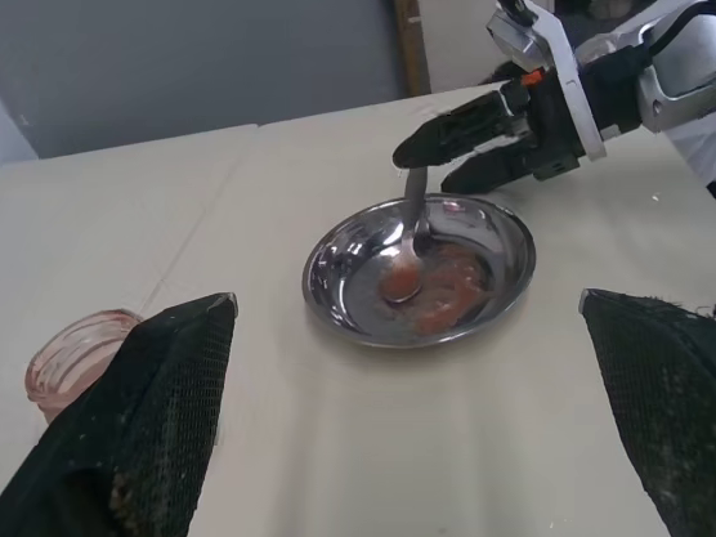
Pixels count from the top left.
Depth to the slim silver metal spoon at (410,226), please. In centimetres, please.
34.4cm
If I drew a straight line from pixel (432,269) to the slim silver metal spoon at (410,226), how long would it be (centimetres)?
3.9cm
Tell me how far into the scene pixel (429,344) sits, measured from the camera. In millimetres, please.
257mm
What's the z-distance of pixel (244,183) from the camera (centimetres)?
49.6cm
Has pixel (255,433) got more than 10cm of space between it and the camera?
yes
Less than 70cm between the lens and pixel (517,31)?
yes
